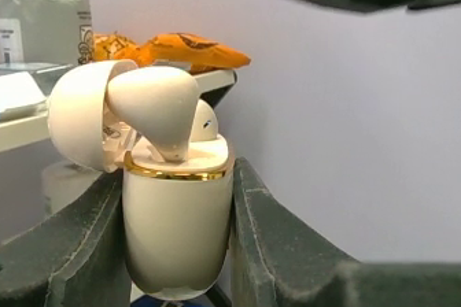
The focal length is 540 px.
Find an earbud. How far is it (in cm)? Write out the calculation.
Pixel: (154, 100)
Edge pixels: (107, 100), (193, 120)
Size in the image = sqrt((193 - 107)**2 + (120 - 100)**2) = 88 px
True size ~ 1.7 cm
Depth = focal length * true size / size in the image = 540 * 1.7 / 88 = 10.4 cm
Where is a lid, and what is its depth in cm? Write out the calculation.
Pixel: (87, 132)
Edge pixels: (92, 63), (92, 167)
Size in the image = 167 - 63 = 104 px
True size ~ 2.0 cm
Depth = focal length * true size / size in the image = 540 * 2.0 / 104 = 10.4 cm
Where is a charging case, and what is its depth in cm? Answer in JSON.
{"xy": [176, 203], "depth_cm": 11.0}
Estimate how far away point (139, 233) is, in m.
0.092
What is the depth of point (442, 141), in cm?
68.7
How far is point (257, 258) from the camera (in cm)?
8.2
